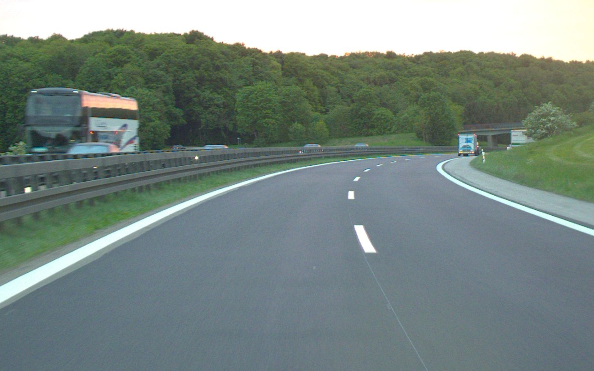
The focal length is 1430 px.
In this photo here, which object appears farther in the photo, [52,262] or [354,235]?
[354,235]

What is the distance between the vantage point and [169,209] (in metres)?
29.5

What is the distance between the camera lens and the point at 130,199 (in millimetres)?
30283

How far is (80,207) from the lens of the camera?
1003 inches

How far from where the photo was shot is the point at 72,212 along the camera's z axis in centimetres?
2441

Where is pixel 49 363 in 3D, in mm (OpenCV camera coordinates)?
(-1642, 1174, 9509)

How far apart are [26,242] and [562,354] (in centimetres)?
974

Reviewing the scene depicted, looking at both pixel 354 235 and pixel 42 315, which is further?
pixel 354 235

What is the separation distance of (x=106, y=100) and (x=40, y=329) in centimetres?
5480

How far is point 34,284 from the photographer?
577 inches

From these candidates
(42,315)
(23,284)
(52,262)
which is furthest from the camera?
(52,262)

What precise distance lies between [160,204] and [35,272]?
14.3m

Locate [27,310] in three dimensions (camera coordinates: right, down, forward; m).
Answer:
(-2.37, 1.09, 12.58)

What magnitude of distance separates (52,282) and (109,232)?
7.55 m

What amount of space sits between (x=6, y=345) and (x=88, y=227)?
38.2 ft

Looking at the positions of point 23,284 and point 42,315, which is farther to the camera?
point 23,284

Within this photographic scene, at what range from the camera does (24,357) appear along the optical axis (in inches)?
394

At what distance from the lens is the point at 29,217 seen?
21609mm

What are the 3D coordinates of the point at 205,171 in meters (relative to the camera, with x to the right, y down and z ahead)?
(-2.74, -0.43, 42.70)

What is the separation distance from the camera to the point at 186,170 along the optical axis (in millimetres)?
38751

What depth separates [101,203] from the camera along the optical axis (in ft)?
91.7

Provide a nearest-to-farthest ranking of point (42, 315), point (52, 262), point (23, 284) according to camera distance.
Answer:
point (42, 315) < point (23, 284) < point (52, 262)

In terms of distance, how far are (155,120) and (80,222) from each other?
179 ft
